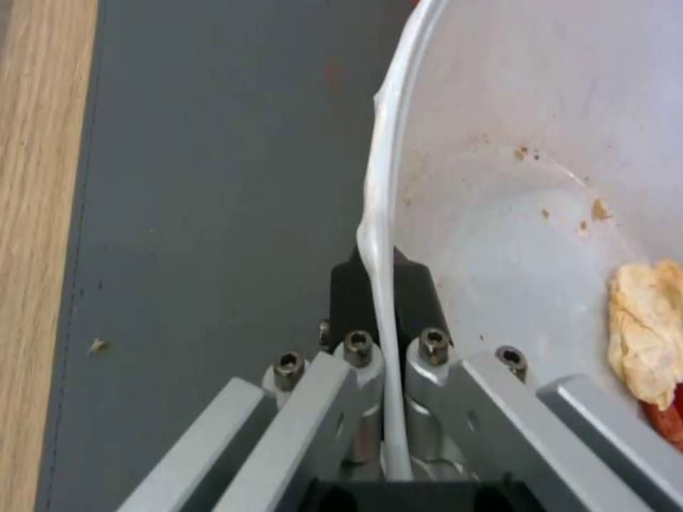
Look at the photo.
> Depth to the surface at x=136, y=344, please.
5.4 inches
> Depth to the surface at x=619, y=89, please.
7.1 inches
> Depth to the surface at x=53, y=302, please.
5.3 inches
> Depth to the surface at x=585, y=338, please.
7.4 inches
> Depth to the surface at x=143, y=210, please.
6.1 inches
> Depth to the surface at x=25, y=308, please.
5.2 inches
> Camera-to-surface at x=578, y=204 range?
8.0 inches
